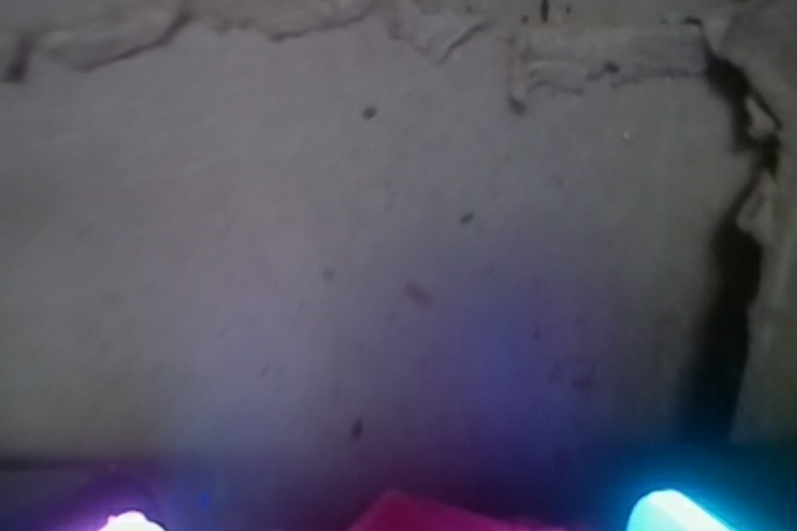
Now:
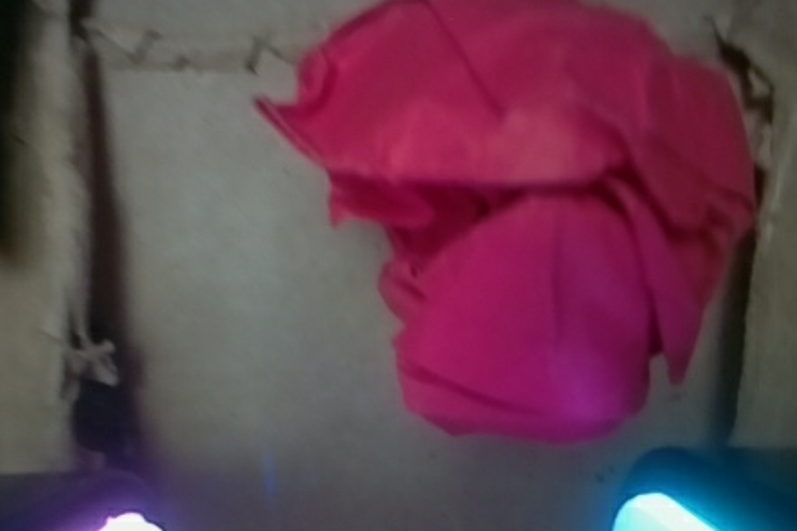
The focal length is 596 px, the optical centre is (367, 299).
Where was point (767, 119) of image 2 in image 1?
[768, 168]
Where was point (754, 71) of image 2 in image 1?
[755, 98]
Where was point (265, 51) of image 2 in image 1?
[30, 56]
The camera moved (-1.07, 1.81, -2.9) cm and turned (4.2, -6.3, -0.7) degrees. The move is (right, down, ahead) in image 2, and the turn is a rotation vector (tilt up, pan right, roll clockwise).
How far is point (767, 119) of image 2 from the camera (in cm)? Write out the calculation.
Same point in image 1: (768, 168)
Lens distortion: too large to triangulate
Estimated depth ≈ 8.8 cm
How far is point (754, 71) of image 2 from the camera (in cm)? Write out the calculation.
Same point in image 1: (755, 98)
Lens distortion: too large to triangulate
Estimated depth ≈ 8.6 cm
